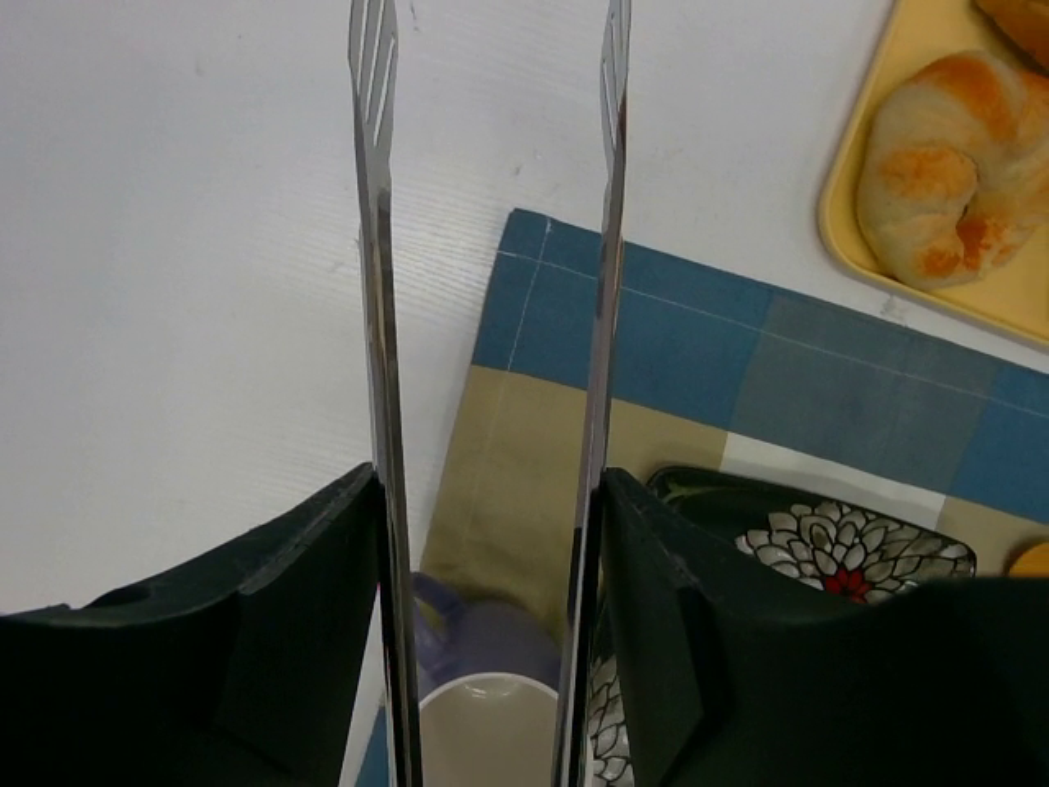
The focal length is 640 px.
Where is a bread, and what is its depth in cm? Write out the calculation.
Location: (953, 195)
Edge pixels: (953, 54), (953, 282)
Apparent size = 282 - 54 = 228 px
Physical size: about 10.6 cm
Distance from the camera = focal length * physical size / apparent size = 640 * 10.6 / 228 = 29.8 cm
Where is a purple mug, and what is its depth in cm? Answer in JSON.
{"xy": [489, 635], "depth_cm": 29.0}
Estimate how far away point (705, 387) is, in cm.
34.4
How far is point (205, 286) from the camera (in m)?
0.32
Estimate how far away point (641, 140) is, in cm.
32.8
